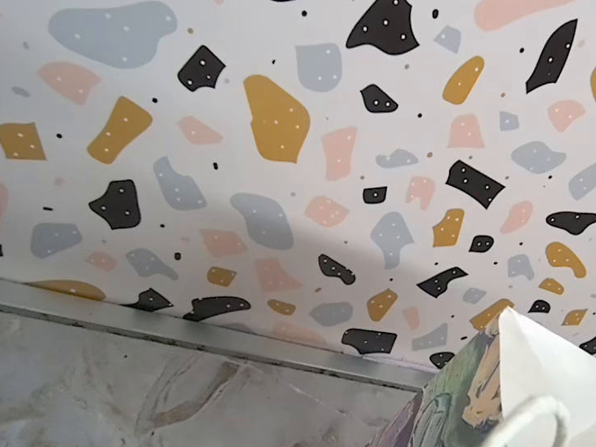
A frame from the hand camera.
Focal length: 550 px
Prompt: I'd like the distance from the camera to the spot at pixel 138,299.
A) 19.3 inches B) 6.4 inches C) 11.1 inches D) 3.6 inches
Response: A)

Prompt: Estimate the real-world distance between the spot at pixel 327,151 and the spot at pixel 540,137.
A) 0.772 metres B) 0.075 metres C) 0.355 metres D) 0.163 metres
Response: D)

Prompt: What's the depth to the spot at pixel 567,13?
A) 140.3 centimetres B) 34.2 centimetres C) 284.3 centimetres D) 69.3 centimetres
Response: B)

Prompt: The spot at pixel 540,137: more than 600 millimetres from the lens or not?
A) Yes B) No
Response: B)

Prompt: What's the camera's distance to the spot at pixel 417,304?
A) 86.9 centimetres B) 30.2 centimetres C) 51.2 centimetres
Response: C)

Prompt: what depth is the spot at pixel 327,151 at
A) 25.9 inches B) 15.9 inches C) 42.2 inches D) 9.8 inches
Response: B)

